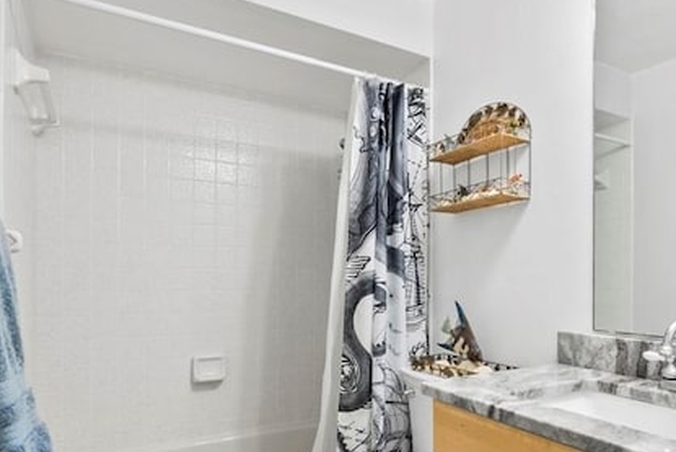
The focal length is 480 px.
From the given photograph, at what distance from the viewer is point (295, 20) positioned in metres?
1.94

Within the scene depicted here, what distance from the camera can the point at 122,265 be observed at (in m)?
2.21

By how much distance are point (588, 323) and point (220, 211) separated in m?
1.73

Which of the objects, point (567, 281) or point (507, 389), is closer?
point (507, 389)

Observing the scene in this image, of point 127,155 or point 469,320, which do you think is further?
point 127,155

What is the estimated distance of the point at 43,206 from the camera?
2.11 meters

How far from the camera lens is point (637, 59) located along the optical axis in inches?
56.2

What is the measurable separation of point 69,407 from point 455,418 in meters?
1.76

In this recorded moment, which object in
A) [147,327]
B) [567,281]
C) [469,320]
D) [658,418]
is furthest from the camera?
[147,327]

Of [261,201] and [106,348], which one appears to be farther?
[261,201]

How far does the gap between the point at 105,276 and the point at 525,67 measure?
194 cm

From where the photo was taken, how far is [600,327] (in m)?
1.40

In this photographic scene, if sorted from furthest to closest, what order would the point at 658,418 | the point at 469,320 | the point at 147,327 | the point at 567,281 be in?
the point at 147,327, the point at 469,320, the point at 567,281, the point at 658,418

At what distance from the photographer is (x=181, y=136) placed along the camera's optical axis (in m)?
2.39

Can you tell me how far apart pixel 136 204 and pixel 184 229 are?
0.79 feet

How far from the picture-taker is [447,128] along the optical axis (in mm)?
2106

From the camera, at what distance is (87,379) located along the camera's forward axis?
2.09 meters

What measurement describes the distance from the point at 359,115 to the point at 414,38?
19.7 inches

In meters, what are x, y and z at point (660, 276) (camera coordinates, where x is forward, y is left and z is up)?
(1.29, -0.89, -0.14)

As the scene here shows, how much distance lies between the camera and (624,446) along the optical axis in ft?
2.45

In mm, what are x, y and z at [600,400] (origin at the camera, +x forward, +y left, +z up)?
(1180, -680, -453)

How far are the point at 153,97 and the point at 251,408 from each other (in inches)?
63.0

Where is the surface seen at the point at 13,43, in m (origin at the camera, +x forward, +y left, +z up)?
(1.67, 1.07, 0.59)
